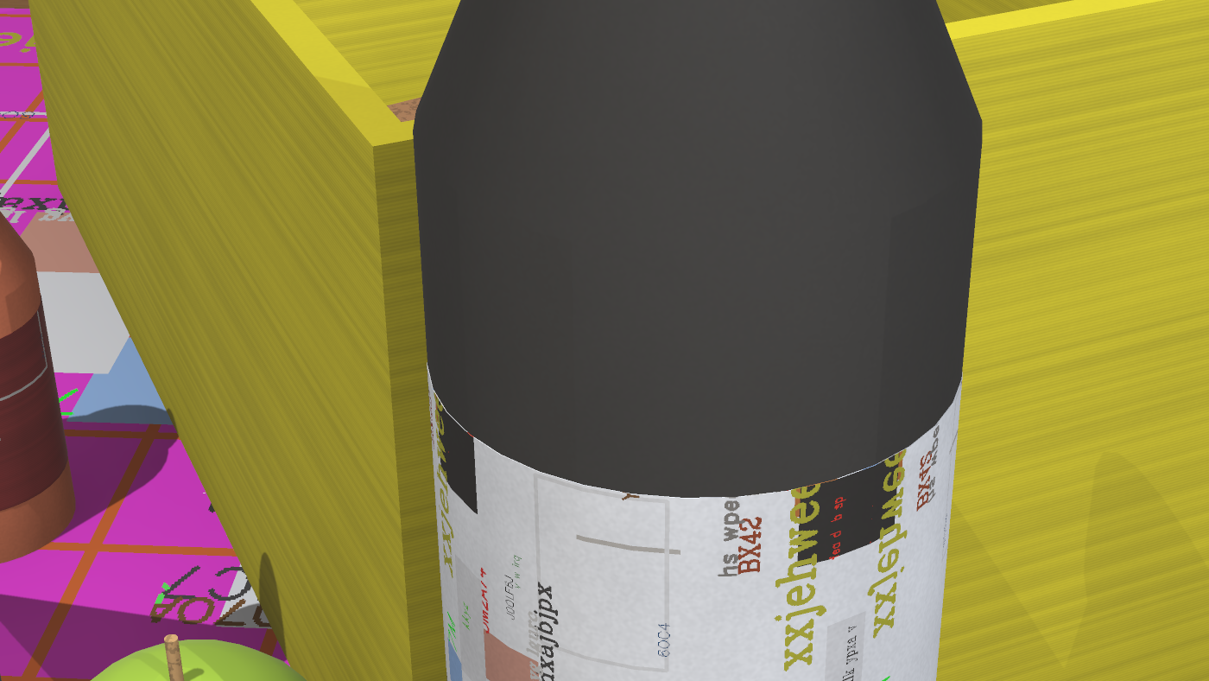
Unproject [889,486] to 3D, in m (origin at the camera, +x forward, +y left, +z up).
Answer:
(0.268, -0.038, -0.019)

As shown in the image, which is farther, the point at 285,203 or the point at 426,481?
the point at 285,203

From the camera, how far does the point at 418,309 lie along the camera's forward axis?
0.321m

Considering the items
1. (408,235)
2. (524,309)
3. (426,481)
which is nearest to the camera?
(524,309)

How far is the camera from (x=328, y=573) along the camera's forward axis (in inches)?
15.90

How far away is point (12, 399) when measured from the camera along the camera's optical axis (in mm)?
487

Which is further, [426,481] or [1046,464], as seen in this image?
[1046,464]

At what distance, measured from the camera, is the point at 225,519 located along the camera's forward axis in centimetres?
50.9

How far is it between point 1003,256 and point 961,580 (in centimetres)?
7.1

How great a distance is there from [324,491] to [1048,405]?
5.50 inches

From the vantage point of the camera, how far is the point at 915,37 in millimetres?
251

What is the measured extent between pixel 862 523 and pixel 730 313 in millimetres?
40

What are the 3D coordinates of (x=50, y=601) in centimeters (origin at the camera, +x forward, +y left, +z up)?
(49.0, 13.3, -6.3)

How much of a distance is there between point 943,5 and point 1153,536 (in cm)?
25.2

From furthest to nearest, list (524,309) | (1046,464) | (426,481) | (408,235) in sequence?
(1046,464)
(426,481)
(408,235)
(524,309)

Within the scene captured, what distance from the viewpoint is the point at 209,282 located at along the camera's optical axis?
45.9cm

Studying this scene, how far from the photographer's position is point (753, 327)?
0.247 meters

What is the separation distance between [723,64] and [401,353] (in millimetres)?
103

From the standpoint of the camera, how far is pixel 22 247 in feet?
1.600

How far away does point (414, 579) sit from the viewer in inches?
13.61

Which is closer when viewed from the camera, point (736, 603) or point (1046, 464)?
point (736, 603)

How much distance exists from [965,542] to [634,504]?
153 mm

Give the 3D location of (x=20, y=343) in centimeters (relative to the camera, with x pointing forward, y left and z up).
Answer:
(48.4, 13.9, -0.1)
